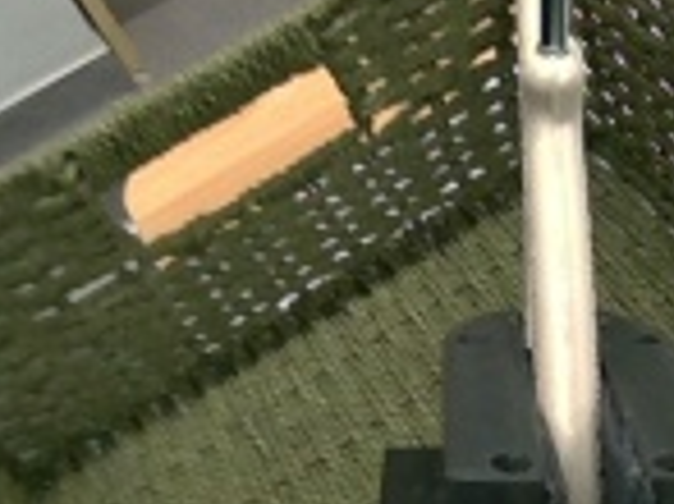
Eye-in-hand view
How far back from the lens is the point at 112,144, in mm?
Around 299 millimetres
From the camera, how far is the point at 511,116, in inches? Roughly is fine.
Around 14 inches
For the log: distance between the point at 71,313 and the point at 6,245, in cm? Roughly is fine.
Around 3 centimetres
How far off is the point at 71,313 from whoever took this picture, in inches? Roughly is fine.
Around 13 inches
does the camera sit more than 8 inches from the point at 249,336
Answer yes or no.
Yes
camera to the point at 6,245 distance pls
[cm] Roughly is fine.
Around 30 centimetres
